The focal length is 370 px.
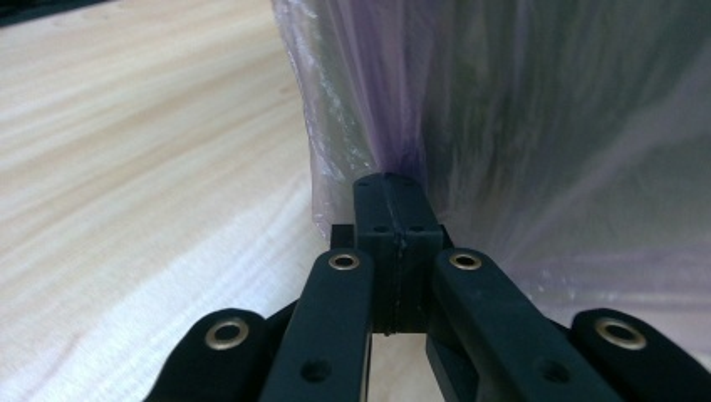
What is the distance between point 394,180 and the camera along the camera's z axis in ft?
0.379

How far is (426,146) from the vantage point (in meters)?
0.118

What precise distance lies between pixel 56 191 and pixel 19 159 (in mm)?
32

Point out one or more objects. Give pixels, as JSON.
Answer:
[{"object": "hanging film", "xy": [520, 124]}]

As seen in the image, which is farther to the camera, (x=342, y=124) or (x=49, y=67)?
(x=49, y=67)

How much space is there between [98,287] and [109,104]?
0.121m

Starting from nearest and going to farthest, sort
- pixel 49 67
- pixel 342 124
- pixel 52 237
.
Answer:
pixel 342 124, pixel 52 237, pixel 49 67

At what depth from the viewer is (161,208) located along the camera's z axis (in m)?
0.168

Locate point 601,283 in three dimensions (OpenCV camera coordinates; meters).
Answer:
(0.100, 0.034, 0.147)

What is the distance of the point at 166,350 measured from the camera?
0.130 m

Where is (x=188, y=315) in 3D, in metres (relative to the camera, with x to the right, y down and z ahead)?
(-0.064, 0.044, 0.138)

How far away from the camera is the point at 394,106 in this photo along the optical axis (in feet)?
0.363

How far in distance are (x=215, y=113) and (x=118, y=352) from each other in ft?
0.447

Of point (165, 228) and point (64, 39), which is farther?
point (64, 39)

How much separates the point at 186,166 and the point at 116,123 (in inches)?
2.19

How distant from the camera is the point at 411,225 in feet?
0.282

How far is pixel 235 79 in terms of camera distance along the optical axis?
237mm

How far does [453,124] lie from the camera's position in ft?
0.370
